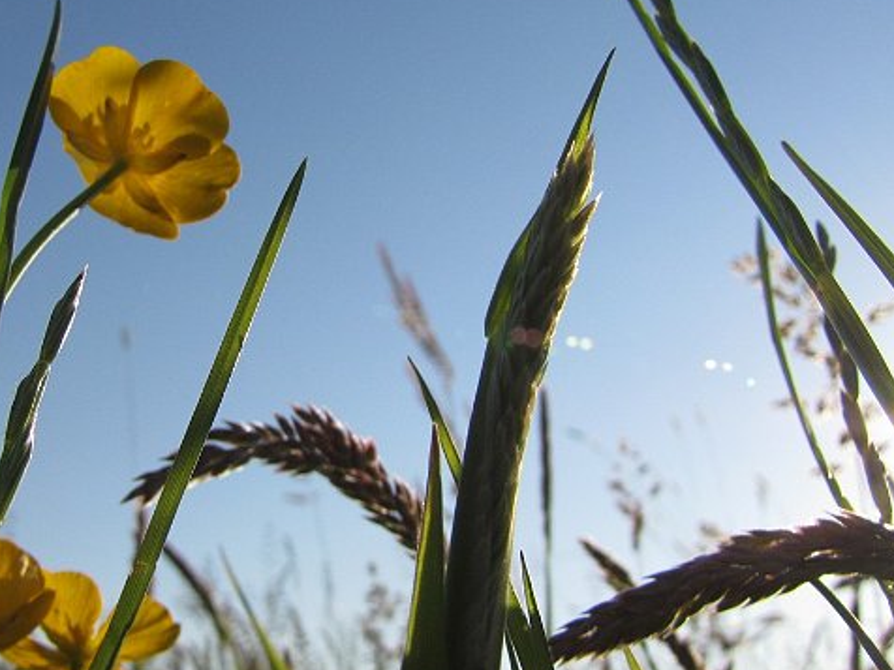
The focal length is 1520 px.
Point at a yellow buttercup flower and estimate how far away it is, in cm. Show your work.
Location: (145, 139)
Edge pixels: (76, 62), (215, 213)
Size in pixels = √((215 - 76)² + (213 - 62)²) = 205 px
Actual size ≈ 2.3 cm
Depth = focal length × actual size / size in pixels = 1520 × 2.3 / 205 = 17.1 cm
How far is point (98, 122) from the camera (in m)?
0.172
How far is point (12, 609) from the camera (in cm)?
14.7
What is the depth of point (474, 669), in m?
0.092
